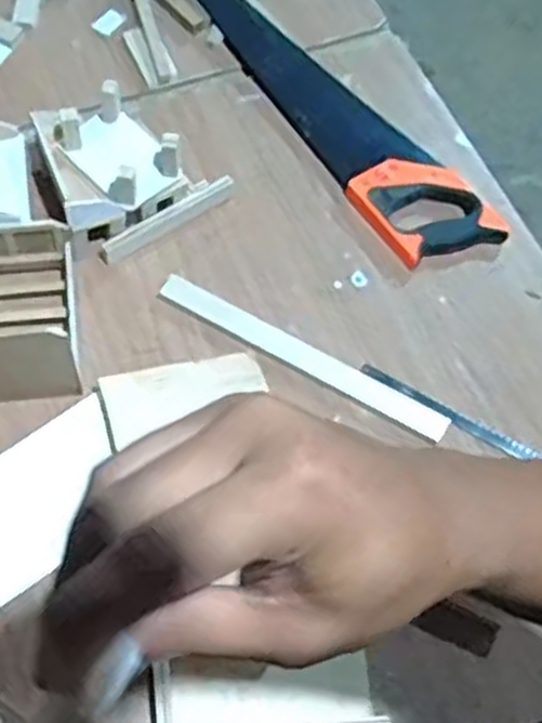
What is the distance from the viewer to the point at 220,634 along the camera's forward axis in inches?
9.17

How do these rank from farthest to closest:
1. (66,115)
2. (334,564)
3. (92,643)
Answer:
1. (66,115)
2. (334,564)
3. (92,643)

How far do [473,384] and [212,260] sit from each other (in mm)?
298

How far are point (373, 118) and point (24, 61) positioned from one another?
0.42m

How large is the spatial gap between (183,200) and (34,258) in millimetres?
169

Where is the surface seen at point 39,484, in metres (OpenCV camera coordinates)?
(-0.213, 0.113, 0.739)

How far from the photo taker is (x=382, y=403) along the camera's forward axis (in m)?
0.83

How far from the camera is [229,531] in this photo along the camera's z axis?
20.6 cm

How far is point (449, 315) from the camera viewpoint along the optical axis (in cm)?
88.9

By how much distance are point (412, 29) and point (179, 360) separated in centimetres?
173.3

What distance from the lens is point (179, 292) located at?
0.86 metres

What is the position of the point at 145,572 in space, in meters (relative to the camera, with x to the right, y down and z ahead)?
(-0.031, 0.052, 0.200)

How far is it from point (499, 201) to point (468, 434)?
281 millimetres

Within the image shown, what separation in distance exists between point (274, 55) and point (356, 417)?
46.1cm

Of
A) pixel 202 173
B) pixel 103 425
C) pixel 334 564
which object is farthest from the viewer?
pixel 202 173

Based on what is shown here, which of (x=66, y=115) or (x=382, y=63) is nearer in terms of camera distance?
(x=66, y=115)

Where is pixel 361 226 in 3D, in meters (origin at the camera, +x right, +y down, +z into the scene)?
(0.095, -0.145, 0.919)

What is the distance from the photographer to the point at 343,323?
34.32 inches

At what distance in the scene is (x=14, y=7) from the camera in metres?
1.01

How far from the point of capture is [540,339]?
2.930ft

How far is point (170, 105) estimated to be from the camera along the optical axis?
97.6 centimetres

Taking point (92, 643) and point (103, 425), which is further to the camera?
point (103, 425)

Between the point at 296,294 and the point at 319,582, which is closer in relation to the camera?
the point at 319,582
